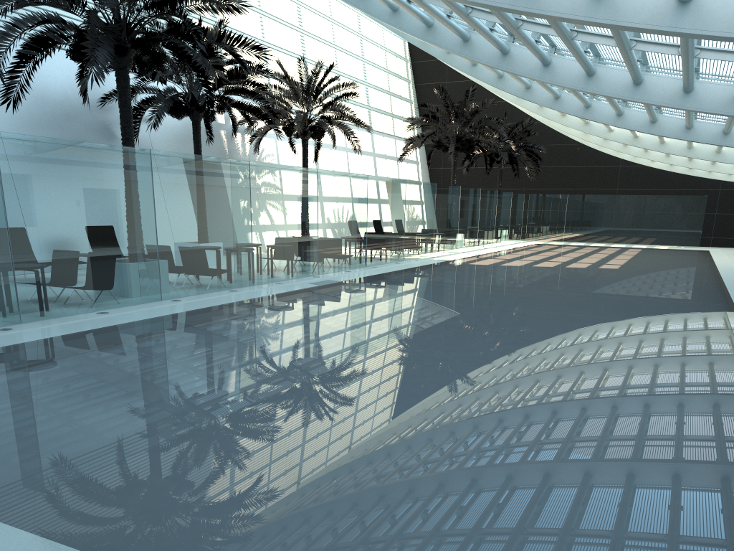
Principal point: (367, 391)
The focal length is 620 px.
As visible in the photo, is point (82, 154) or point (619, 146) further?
point (619, 146)

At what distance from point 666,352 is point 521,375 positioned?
8.58ft

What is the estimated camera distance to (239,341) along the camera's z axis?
28.0 feet

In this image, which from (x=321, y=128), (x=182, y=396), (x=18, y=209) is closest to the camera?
(x=182, y=396)

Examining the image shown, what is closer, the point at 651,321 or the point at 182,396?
the point at 182,396

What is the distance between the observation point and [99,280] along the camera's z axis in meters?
10.3

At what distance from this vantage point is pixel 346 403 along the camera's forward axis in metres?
5.91

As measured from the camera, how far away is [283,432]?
513 centimetres

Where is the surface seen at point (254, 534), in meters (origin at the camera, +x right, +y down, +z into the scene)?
(-0.63, 0.81, 3.52)

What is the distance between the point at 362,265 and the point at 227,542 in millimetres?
15979

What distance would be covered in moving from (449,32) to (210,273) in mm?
7640

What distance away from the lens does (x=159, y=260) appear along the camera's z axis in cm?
1146

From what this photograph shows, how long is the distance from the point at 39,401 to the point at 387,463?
3.47 meters

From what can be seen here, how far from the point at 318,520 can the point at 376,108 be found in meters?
34.3

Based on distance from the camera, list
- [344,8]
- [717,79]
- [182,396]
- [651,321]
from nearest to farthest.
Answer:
[182,396]
[651,321]
[717,79]
[344,8]

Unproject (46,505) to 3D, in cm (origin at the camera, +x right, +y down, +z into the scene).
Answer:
(-196, 69, 382)

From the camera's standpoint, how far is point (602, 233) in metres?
35.1

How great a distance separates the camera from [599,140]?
29.4 meters

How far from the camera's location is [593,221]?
1386 inches

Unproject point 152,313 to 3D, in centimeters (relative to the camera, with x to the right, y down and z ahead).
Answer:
(-361, -132, 1052)

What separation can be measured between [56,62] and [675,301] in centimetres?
1670

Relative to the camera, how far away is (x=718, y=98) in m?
12.1
